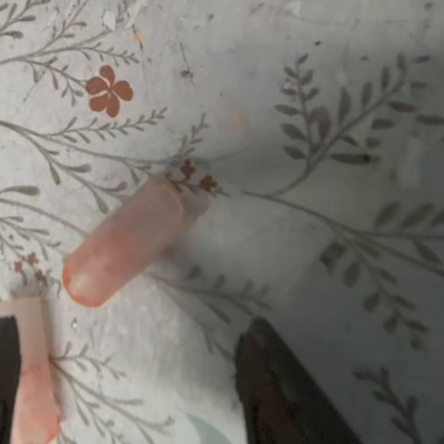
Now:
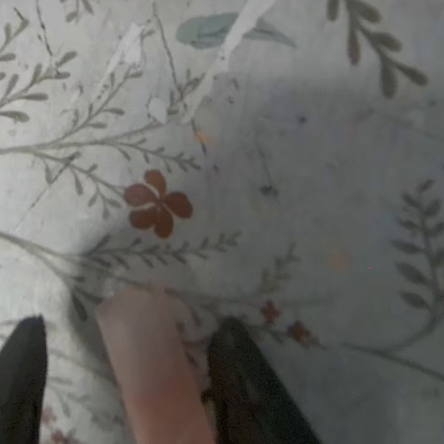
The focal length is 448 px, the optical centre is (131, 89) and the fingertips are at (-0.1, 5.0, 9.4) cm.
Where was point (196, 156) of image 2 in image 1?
[135, 52]
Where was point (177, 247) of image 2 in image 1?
[122, 123]
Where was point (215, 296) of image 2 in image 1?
[148, 160]
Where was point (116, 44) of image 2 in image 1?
out of view
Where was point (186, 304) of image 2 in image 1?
[128, 167]
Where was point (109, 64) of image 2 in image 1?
out of view
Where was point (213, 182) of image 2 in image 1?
[147, 71]
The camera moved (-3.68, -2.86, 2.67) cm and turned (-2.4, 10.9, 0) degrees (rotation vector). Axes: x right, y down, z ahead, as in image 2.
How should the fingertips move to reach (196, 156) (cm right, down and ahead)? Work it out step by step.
In image 1: (135, 52)
Lens distortion: small
Without the rotation = (135, 52) rotated by (2.4, -10.9, 0) degrees = (49, 32)
Parallax in x = 49 - 196 = -147 px
Pixels from centre = 49 - 131 = -82 px
Depth = (focal length · move right - pixels from centre · move ahead) / parallax = (448 · (-3.68) - (-82) · 2.67) / (-147) = (-1648.64 - (-218.94)) / (-147) = -1429.7 / (-147) = 9.7 cm
Right of the camera = (x - centre x) · depth / focal length = (196 - 131) · 9.7 / 448 = 1.4 cm
Down from the camera = (y - centre y) · depth / focal length = (156 - 89) · 9.7 / 448 = 1.5 cm
From the fingertips = (right, down, depth) - fingertips = (1.4, 1.5, 9.7) - (-0.1, 5.0, 9.4) = (1.5, -3.5, 0.3) cm
Is that point where the fingertips would close? no
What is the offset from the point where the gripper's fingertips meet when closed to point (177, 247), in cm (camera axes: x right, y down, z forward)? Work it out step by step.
In image 1: (122, 123)
Lens distortion: small
Without the rotation = (122, 123) rotated by (2.4, -10.9, 0) degrees = (35, 105)
Parallax in x = 35 - 177 = -142 px
Pixels from centre = 35 - 131 = -96 px
Depth = (focal length · move right - pixels from centre · move ahead) / parallax = (448 · (-3.68) - (-96) · 2.67) / (-142) = (-1648.64 - (-256.32)) / (-142) = -1392.32 / (-142) = 9.8 cm
Right of the camera ≈ 1.0 cm
Down from the camera ≈ 3.3 cm
From the fingertips = (right, down, depth) - fingertips = (1.0, 3.3, 9.8) - (-0.1, 5.0, 9.4) = (1.1, -1.7, 0.4) cm
Is that point where the fingertips would close? maybe
